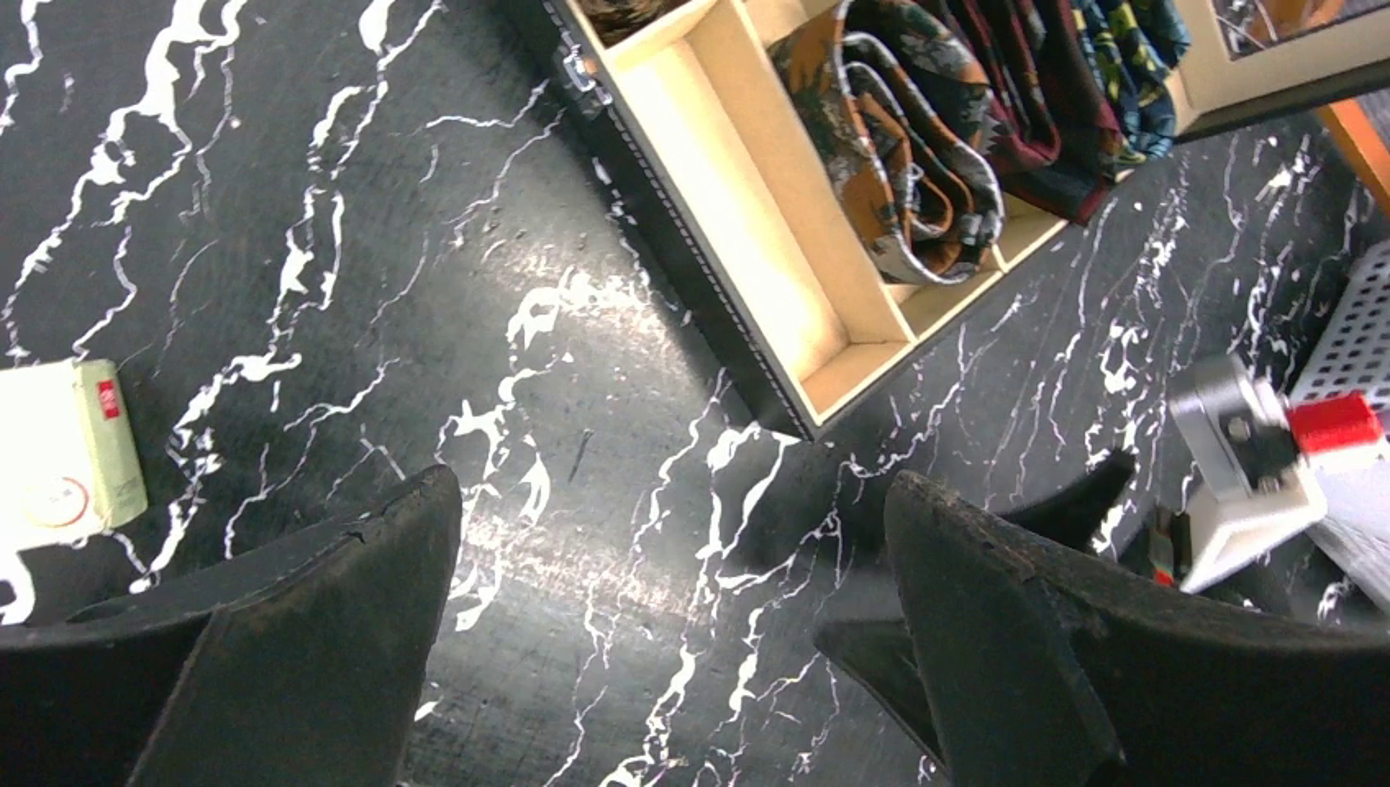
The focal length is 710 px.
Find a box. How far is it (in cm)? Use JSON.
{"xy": [69, 466], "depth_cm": 21.6}
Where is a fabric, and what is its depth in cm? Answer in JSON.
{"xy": [876, 56], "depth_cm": 25.8}
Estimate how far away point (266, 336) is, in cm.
26.3
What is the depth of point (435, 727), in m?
0.298
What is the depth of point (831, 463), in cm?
35.4
